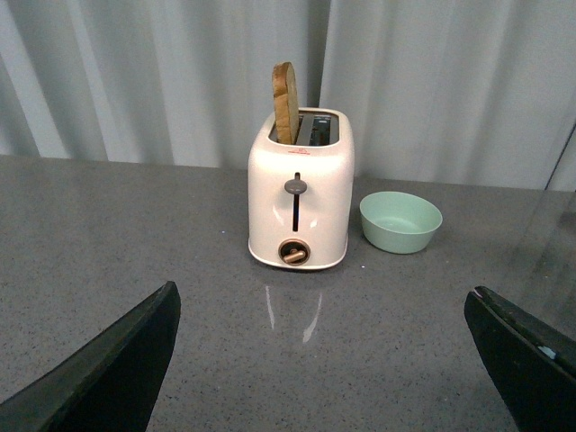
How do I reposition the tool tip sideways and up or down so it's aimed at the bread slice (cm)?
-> Left by 1.3 cm, then up by 0.8 cm
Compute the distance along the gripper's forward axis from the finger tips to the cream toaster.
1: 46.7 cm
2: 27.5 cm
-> 2
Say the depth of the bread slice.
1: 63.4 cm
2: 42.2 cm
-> 2
